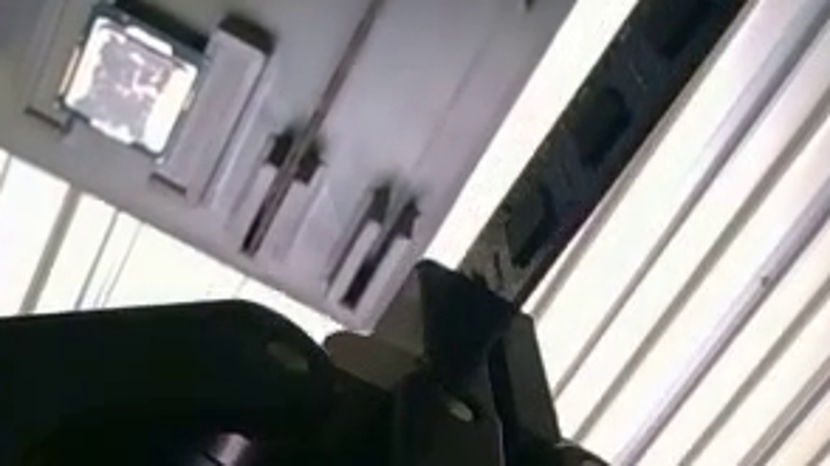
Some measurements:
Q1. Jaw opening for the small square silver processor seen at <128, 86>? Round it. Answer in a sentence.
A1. The breadth of the small square silver processor seen at <128, 86> is about 4 cm.

